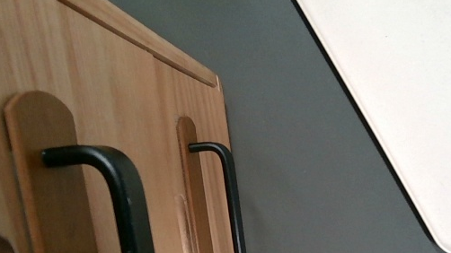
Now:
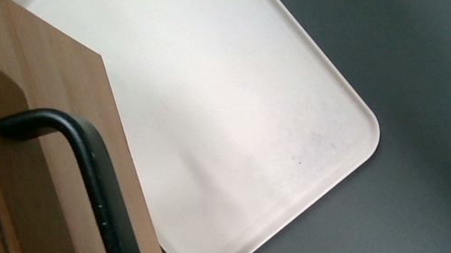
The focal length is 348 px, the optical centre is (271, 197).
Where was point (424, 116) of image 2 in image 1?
out of view
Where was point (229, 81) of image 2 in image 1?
out of view
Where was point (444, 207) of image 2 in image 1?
out of view
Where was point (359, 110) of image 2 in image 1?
out of view
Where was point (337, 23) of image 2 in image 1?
out of view
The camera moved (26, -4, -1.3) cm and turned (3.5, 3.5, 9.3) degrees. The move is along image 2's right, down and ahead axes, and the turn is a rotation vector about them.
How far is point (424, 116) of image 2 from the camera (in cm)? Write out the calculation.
Same point in image 1: out of view, so can't triangulate
Depth by eye ≈ 35.9 cm
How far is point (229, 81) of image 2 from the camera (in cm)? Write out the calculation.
Same point in image 1: out of view, so can't triangulate
Depth by eye ≈ 37.1 cm
